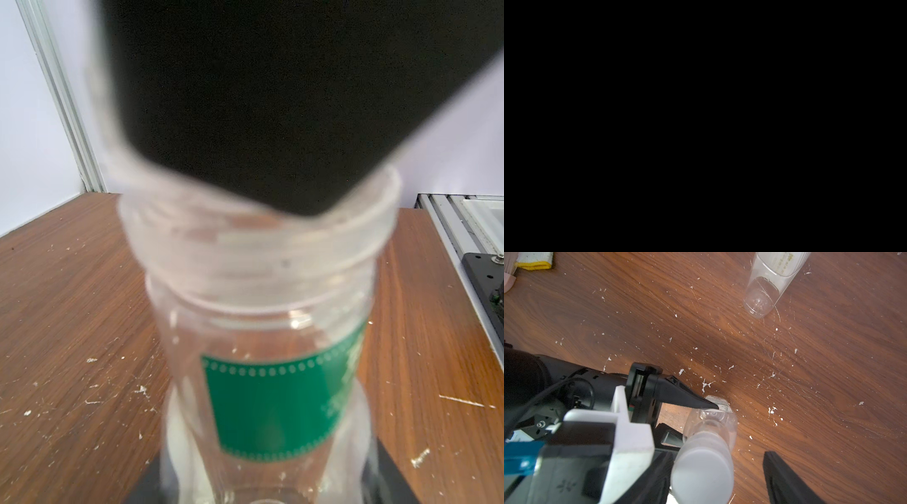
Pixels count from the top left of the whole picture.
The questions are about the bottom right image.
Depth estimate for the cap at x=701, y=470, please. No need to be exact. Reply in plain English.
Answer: Roughly 3 inches.
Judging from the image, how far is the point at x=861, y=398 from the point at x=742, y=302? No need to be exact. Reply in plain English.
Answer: Around 13 inches, point to point.
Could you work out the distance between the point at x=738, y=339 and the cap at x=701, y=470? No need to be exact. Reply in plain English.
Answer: About 11 inches apart.
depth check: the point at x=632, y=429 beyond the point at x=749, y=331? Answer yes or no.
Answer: No
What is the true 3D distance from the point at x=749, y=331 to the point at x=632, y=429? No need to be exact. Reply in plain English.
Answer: Roughly 11 inches.
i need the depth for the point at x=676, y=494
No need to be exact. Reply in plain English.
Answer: Somewhere near 3 inches.
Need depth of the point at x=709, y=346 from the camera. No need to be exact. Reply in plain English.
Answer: Roughly 12 inches.
